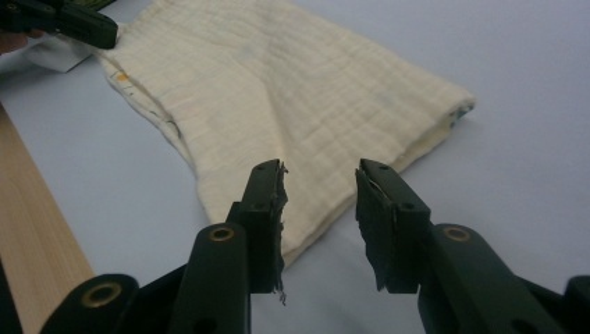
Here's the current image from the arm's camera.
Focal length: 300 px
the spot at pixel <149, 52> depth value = 10.4 inches
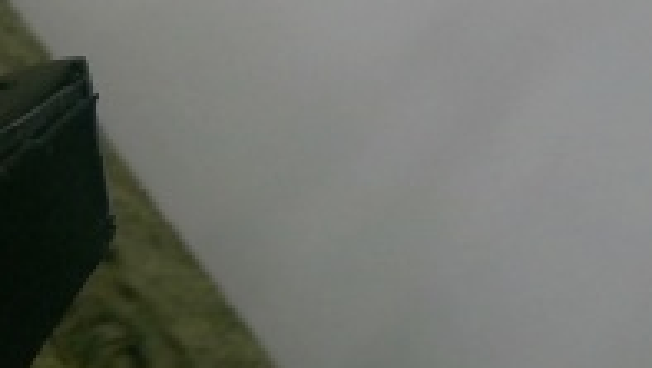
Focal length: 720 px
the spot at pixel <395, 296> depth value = 8.6 inches
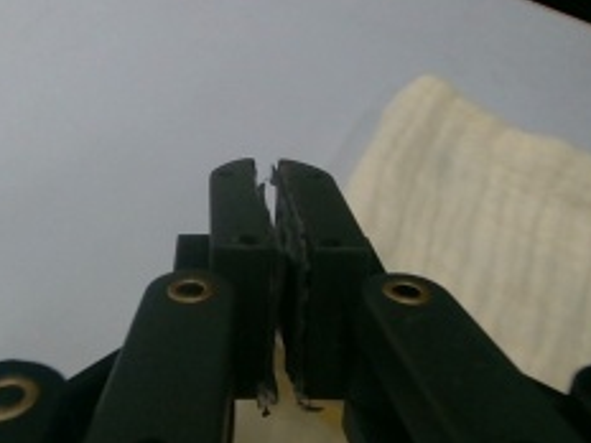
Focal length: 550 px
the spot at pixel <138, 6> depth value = 9.7 inches
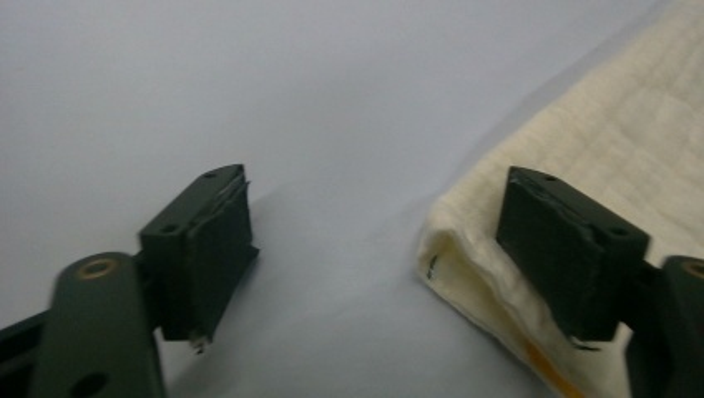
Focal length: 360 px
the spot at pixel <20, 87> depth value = 4.9 inches
